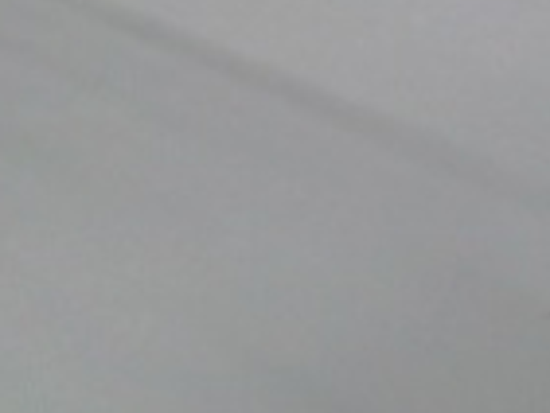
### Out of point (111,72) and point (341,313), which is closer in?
point (341,313)

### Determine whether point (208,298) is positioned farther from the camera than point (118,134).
nope

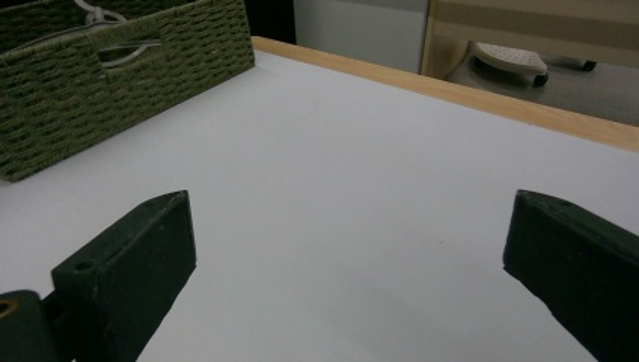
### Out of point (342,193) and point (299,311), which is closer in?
point (299,311)

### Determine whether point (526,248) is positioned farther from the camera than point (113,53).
nope

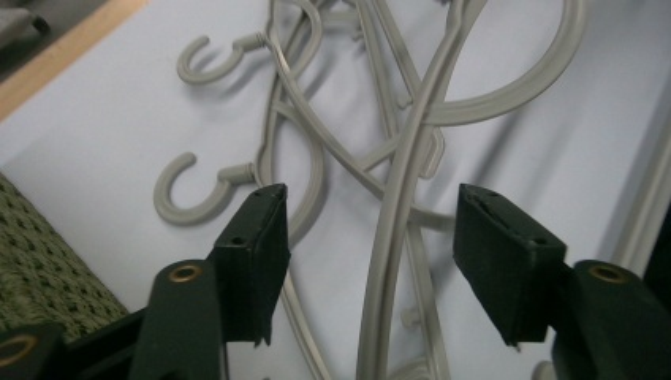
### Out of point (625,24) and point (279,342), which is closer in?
point (279,342)

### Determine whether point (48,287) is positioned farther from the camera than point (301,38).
nope

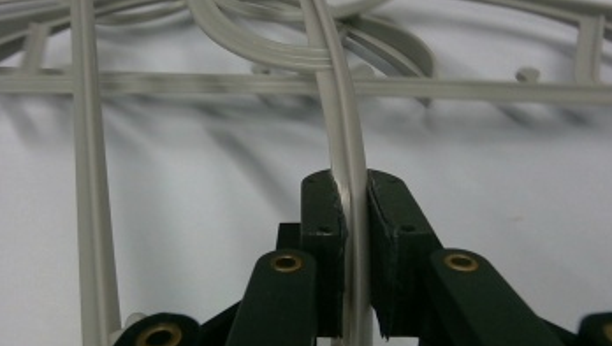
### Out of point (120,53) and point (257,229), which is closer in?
point (257,229)

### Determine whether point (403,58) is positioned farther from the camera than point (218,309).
yep

